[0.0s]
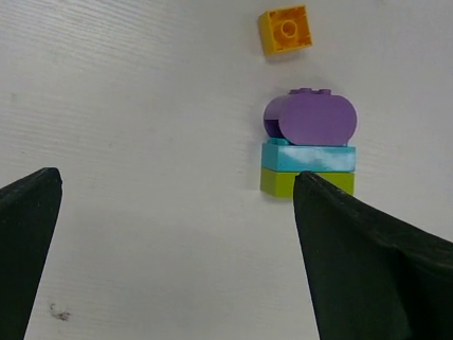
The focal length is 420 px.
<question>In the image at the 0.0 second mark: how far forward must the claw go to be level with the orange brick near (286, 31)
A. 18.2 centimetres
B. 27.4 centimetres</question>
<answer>A.</answer>
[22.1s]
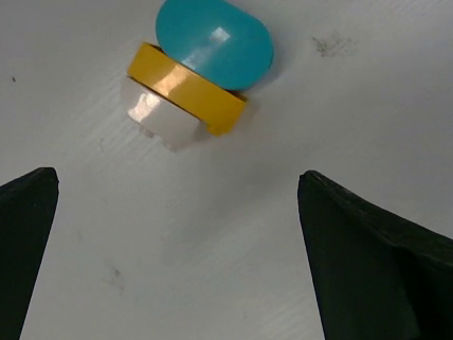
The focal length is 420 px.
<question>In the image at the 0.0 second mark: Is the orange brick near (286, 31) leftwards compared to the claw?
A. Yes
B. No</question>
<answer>B.</answer>
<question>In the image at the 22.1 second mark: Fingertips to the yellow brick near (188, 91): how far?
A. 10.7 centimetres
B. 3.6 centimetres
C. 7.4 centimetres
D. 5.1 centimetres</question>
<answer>C.</answer>
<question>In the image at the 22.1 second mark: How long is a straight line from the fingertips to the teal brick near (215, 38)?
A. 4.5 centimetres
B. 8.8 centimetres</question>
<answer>B.</answer>
